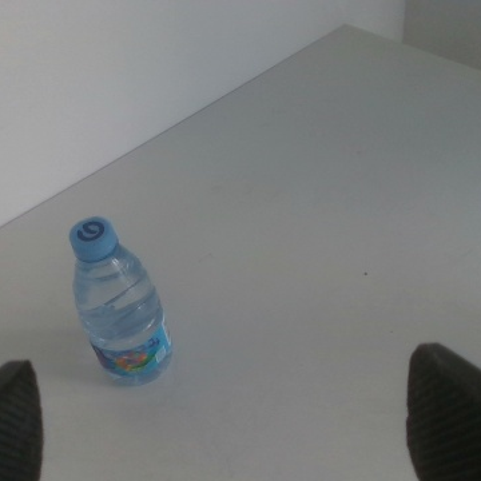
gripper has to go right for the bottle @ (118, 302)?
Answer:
no
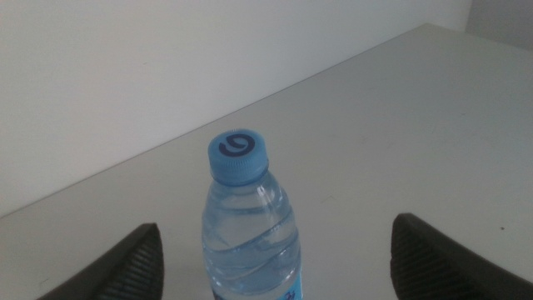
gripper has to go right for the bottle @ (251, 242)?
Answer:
no
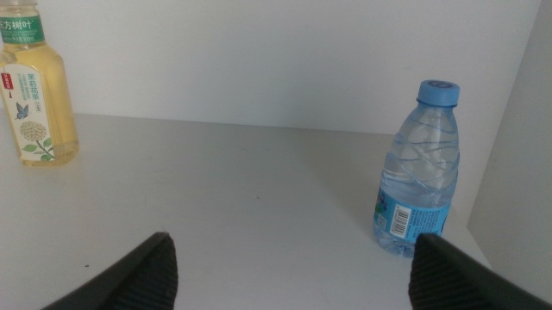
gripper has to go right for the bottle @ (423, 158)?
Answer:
yes
